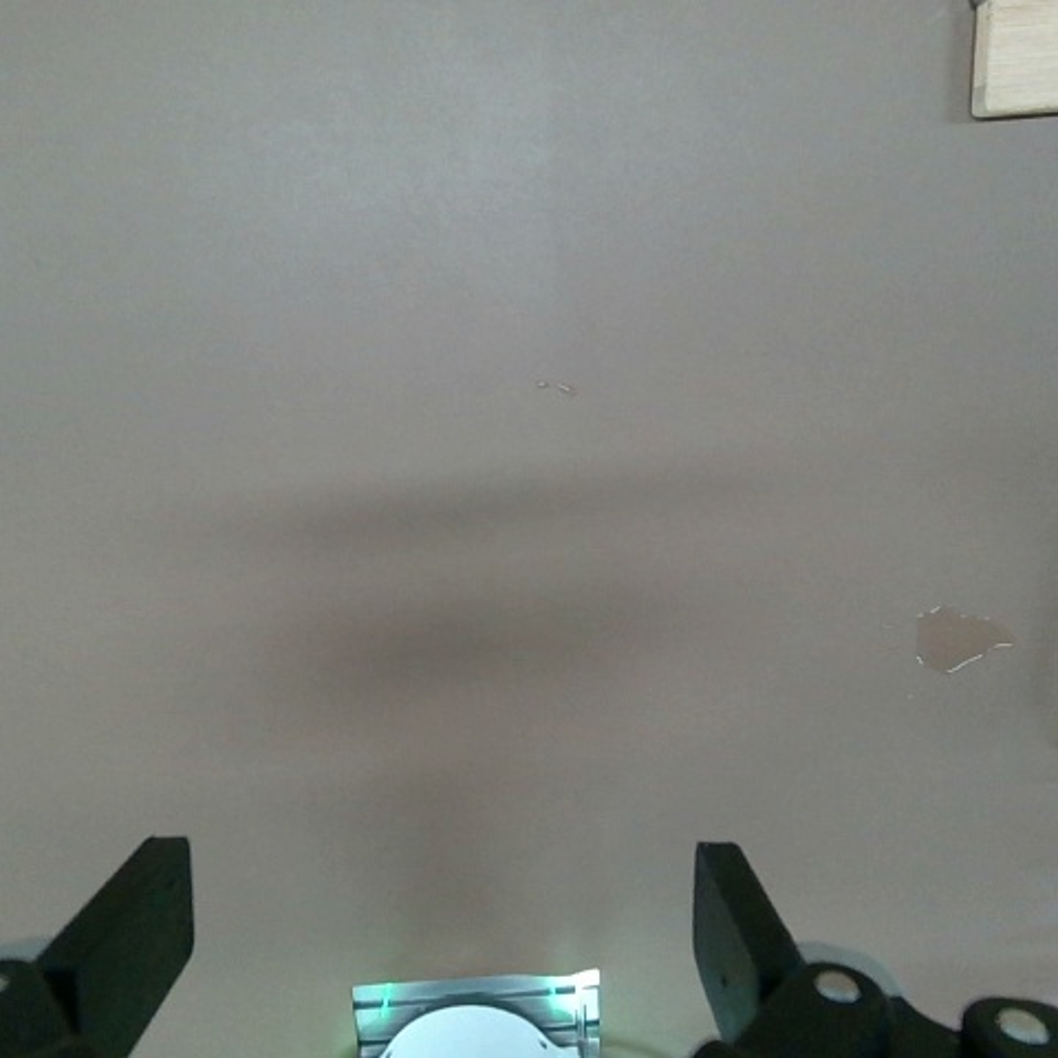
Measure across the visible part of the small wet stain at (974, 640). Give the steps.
Physical size ≈ 6.9 cm
Opposite edges: (918, 640), (1012, 640)
Size in pixels = 1012 − 918 = 94 px
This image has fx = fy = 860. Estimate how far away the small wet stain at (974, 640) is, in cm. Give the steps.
Distance from the camera = focal length × physical size / size in pixels = 860 × 6.9 / 94 = 63.1 cm
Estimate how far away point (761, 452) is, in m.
0.561
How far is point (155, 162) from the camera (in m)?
0.503
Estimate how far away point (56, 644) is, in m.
0.585
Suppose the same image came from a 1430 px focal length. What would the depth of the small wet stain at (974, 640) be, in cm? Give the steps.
Distance from the camera = focal length × physical size / size in pixels = 1430 × 6.9 / 94 = 105.0 cm
